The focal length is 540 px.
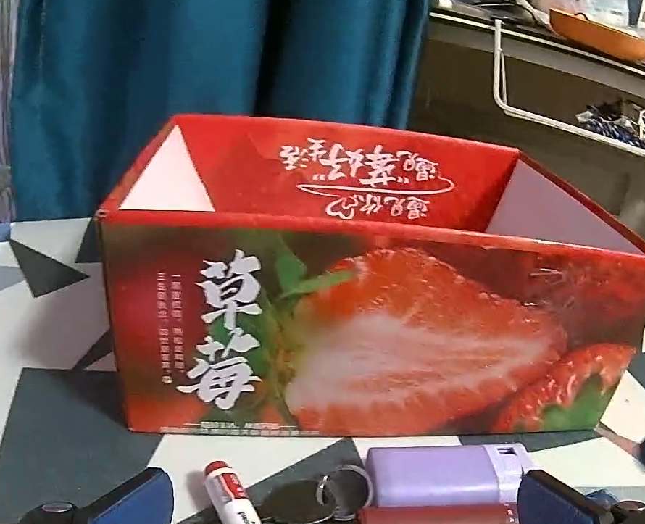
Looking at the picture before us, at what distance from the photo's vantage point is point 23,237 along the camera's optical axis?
19.22 inches

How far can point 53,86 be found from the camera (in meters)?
0.460

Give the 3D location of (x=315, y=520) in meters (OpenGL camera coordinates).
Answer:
(-0.004, -0.123, -0.238)

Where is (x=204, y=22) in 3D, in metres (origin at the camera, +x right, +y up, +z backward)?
(-0.108, 0.223, -0.456)

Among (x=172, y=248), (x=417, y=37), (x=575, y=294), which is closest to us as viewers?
(x=172, y=248)

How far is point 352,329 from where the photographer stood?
26.1 cm

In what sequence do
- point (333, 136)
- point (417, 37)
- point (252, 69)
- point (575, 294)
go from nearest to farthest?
point (575, 294) < point (333, 136) < point (252, 69) < point (417, 37)

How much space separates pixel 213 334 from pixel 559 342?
0.610 ft

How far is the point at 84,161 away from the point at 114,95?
0.083 m

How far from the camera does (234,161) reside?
1.448 feet

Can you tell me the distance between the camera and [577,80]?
710 mm

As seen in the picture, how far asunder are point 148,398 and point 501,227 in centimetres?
33.5

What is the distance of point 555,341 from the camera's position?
278mm

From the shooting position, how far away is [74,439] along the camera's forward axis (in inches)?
10.51

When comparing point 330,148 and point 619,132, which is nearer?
point 330,148

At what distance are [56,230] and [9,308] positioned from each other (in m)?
0.154

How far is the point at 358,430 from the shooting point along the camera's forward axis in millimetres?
292

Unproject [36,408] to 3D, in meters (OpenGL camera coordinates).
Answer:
(-0.173, -0.081, -0.284)

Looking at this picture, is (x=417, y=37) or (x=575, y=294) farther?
(x=417, y=37)

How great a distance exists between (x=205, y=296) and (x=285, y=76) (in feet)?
1.168

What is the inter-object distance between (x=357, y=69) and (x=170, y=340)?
1.283ft

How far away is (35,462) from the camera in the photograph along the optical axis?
0.246m

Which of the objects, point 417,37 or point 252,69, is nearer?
point 252,69
